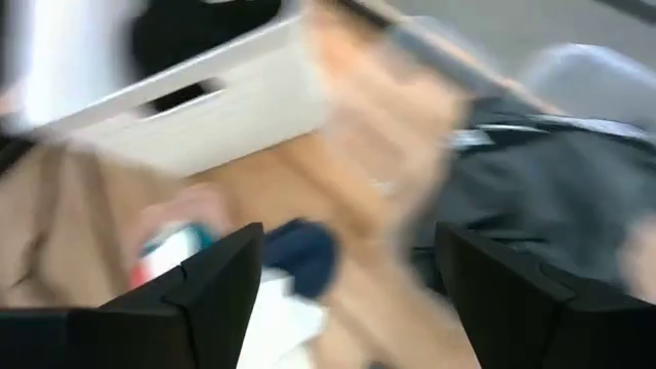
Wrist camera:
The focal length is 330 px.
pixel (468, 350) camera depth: 0.362 metres.
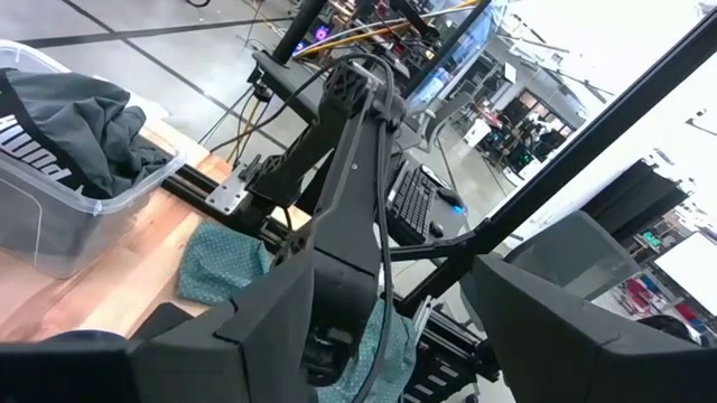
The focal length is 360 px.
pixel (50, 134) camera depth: 0.340 metres.
